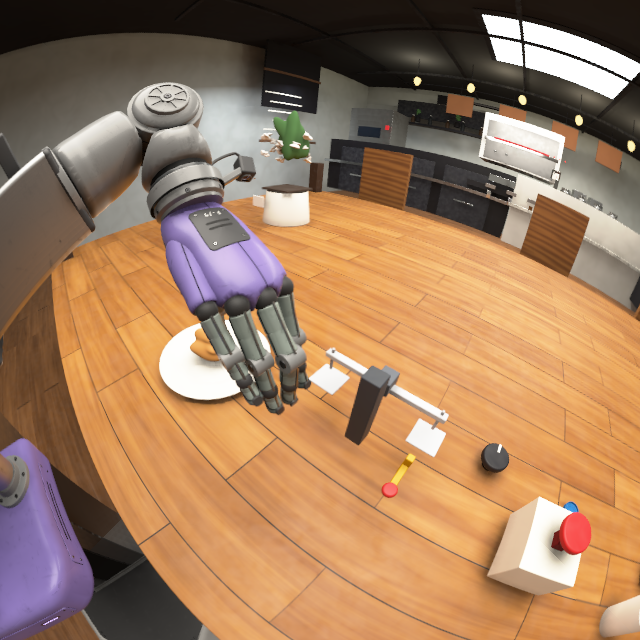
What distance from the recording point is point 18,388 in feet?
3.633

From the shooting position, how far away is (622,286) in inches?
80.40

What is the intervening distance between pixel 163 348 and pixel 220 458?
33.3 centimetres

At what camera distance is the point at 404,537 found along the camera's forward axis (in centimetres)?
31.3

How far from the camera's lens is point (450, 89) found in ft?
14.685

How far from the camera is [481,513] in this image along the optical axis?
33.2 centimetres

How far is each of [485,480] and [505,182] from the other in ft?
12.378

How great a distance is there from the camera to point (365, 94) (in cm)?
600.8

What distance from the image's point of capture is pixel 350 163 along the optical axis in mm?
4118

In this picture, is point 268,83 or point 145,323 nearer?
point 145,323

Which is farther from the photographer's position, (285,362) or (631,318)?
(631,318)

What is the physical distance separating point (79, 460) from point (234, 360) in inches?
61.82

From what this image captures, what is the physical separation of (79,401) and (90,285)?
0.615 metres

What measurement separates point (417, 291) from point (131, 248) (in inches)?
51.19

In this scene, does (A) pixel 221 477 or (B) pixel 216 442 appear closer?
(A) pixel 221 477

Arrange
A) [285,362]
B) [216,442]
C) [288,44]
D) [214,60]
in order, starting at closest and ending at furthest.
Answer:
[285,362], [216,442], [214,60], [288,44]

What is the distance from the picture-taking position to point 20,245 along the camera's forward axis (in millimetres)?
100

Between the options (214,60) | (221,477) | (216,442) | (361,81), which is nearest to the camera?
(221,477)

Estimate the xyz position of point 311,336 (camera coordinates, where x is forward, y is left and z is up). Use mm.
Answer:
(689, 21, -41)

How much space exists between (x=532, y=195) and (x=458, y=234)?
2.148 metres

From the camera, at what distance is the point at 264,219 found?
1433 millimetres

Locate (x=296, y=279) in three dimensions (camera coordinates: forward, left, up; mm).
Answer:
(928, 79, 137)

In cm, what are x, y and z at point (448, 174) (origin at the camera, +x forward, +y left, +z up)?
(326.7, -181.9, 205.9)
